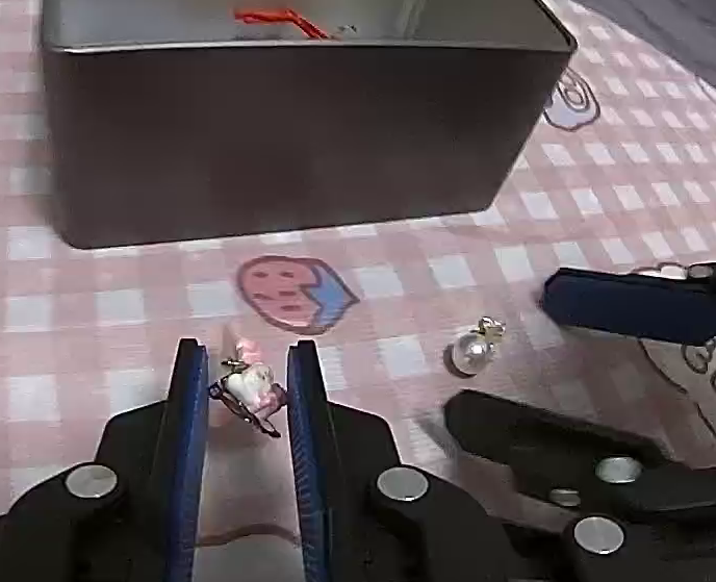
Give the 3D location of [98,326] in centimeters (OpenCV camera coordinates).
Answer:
(-6.4, 1.0, 15.2)

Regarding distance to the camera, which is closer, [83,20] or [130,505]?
[130,505]

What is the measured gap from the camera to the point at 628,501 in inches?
4.34

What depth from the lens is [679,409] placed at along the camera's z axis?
187 mm

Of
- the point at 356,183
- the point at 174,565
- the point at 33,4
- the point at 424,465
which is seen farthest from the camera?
the point at 33,4

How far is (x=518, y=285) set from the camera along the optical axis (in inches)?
7.79

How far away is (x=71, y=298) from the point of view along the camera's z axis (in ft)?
0.51

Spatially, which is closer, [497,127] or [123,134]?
[123,134]

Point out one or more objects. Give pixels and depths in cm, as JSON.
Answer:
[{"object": "pink charm", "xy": [246, 388], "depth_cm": 12.6}, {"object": "grey metal box", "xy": [297, 141], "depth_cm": 15.5}]

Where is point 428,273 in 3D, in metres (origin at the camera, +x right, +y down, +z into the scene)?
(0.021, -0.005, 0.191)

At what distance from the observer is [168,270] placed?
0.550ft

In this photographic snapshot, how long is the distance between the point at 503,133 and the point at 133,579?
154 millimetres

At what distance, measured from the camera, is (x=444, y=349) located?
0.18 meters

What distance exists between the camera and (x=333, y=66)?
13.8 centimetres

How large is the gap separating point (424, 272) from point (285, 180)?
5.1cm

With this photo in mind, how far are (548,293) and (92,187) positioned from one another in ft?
0.44

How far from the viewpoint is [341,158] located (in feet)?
0.55

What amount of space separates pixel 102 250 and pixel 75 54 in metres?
0.07
